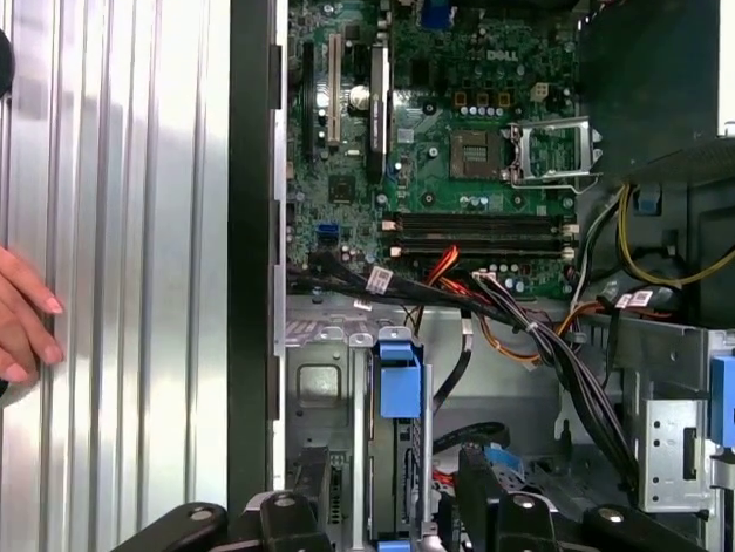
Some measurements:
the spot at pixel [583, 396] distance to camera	29 centimetres
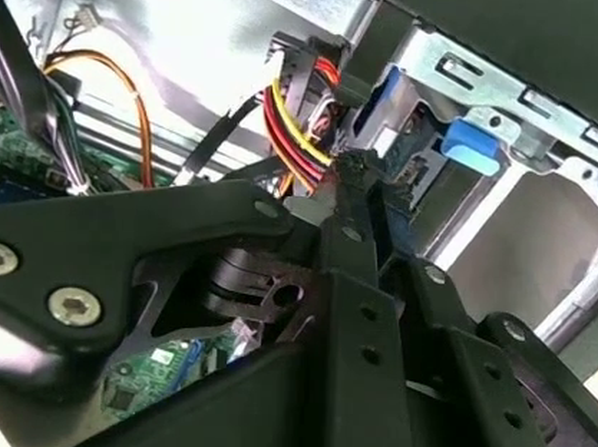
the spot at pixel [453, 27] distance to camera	13 centimetres
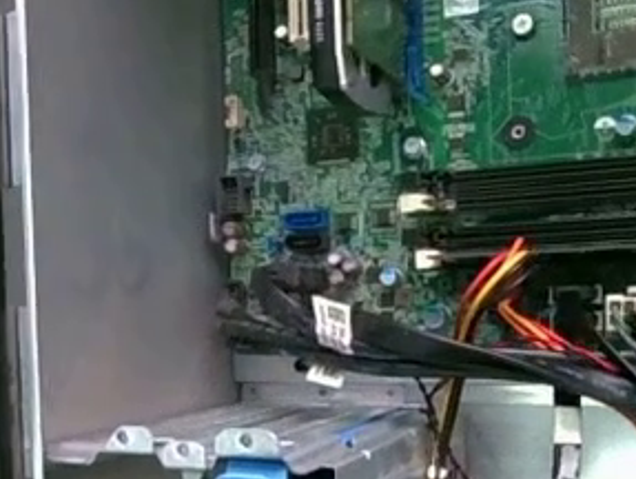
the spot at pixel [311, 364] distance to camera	29 centimetres
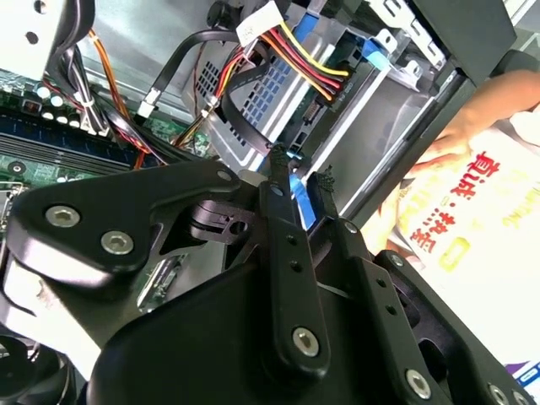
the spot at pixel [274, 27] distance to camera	17 centimetres
